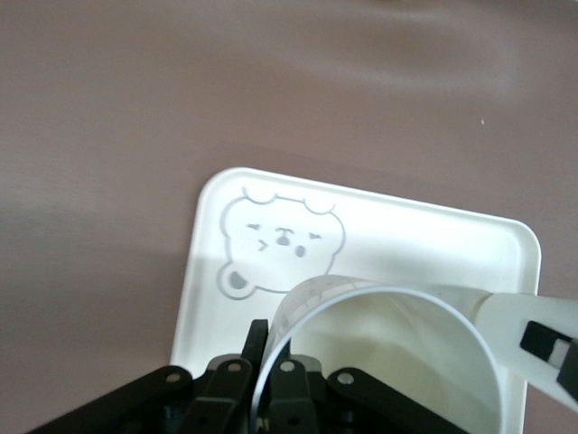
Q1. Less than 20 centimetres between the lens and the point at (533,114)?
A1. No.

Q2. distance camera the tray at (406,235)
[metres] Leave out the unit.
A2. 0.31

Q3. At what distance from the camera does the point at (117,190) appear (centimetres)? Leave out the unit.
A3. 27

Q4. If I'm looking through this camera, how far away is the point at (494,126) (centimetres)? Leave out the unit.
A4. 33

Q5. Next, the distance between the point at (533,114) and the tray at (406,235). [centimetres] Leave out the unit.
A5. 18

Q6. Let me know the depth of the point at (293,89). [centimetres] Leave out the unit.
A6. 30

